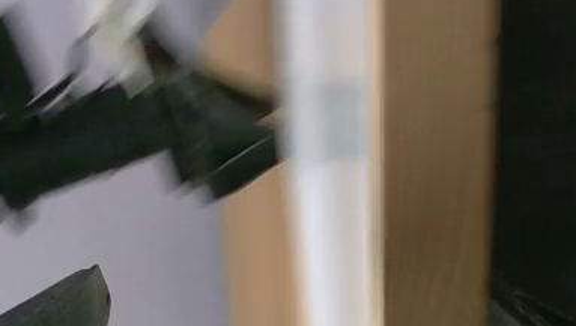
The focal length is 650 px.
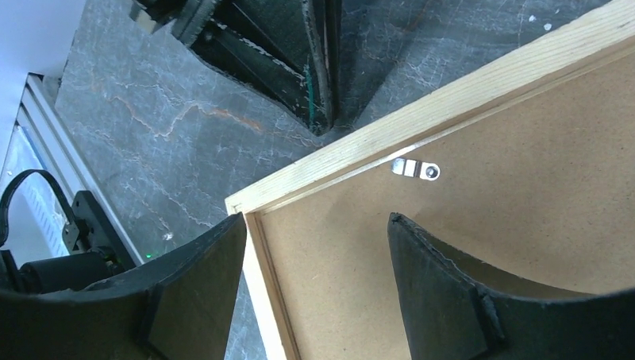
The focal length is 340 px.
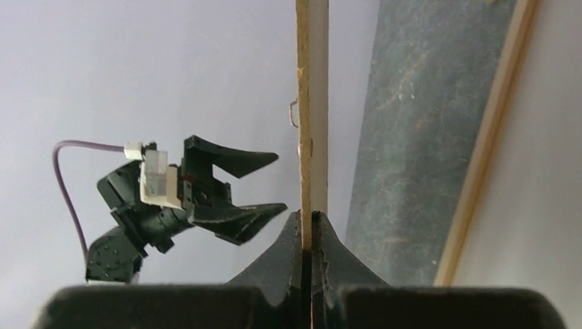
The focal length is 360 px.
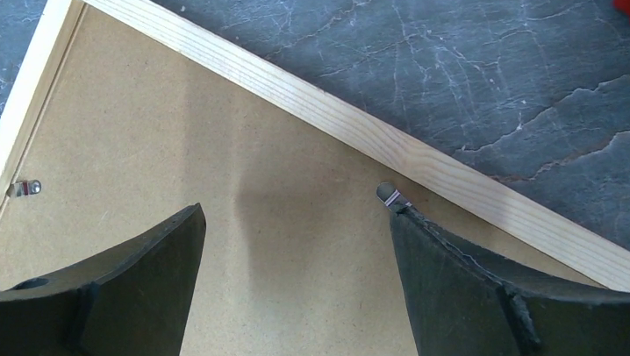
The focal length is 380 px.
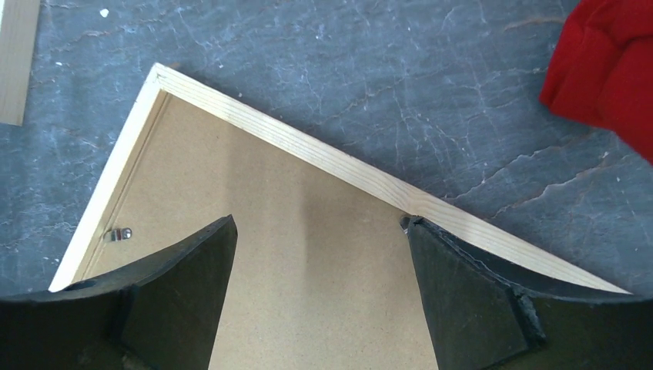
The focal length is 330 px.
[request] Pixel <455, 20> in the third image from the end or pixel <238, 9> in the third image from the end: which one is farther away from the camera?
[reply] Pixel <238, 9> in the third image from the end.
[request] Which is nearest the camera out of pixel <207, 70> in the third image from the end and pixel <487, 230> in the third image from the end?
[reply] Pixel <487, 230> in the third image from the end.
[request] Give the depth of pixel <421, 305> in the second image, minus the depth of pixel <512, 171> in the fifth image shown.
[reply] -8.5 cm.
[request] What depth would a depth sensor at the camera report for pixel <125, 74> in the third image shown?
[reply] 79.4 cm.
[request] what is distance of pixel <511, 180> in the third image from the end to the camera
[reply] 32.3 cm.
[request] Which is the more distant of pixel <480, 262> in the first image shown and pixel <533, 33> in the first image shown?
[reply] Pixel <533, 33> in the first image shown.
